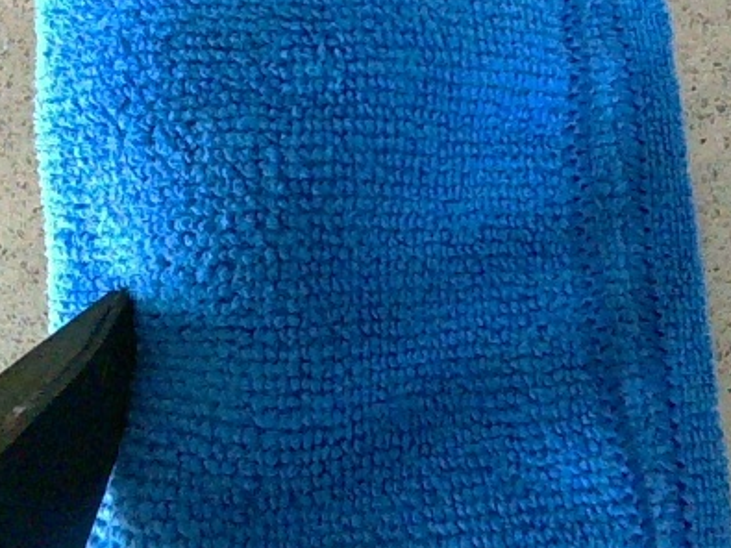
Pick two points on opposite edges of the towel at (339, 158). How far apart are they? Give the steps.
True size: about 9.9 cm
Edges: (42, 183), (682, 131)
Size in the image = sqrt((682 - 42)^2 + (183 - 131)^2) = 642 px
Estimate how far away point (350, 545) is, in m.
0.090
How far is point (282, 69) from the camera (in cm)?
9.8
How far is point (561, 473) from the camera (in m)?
0.097
